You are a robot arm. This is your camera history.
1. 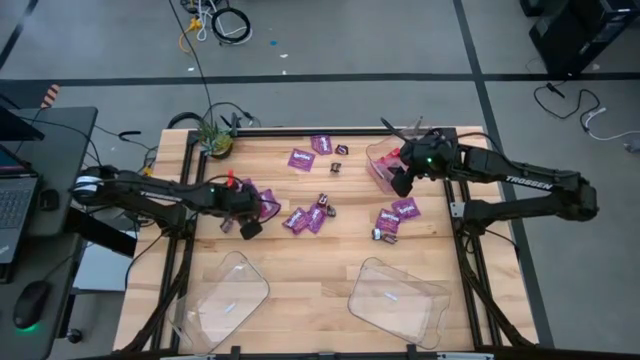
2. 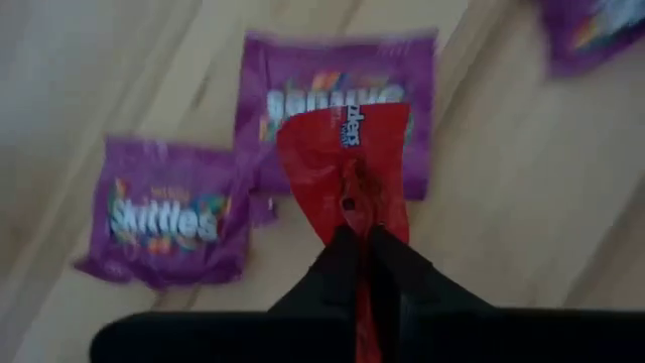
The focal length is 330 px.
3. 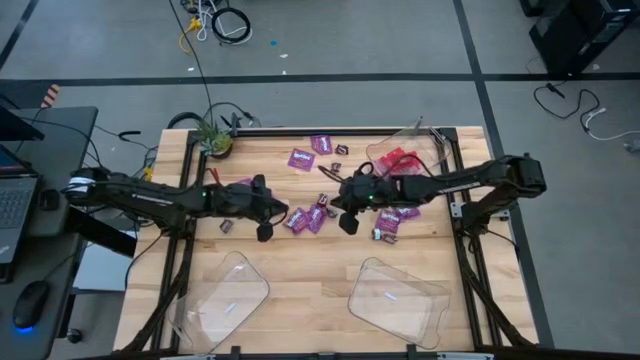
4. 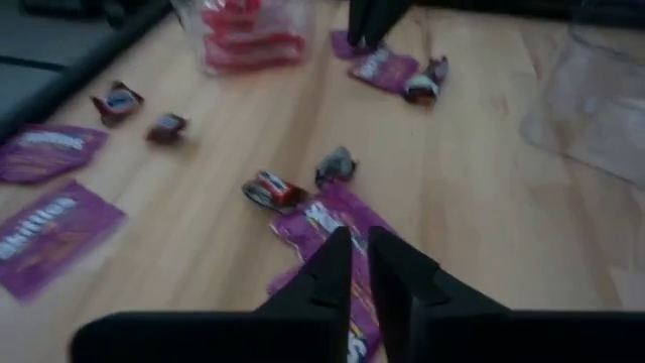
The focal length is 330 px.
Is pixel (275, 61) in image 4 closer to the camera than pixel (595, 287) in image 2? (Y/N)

N

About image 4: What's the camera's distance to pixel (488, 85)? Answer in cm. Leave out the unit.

39.3

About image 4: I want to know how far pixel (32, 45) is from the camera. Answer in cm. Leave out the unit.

198.3

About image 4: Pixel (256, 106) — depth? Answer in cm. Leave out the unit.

35.8

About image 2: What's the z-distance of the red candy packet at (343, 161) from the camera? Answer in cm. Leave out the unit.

10.1

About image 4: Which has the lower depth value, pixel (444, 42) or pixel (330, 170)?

pixel (330, 170)

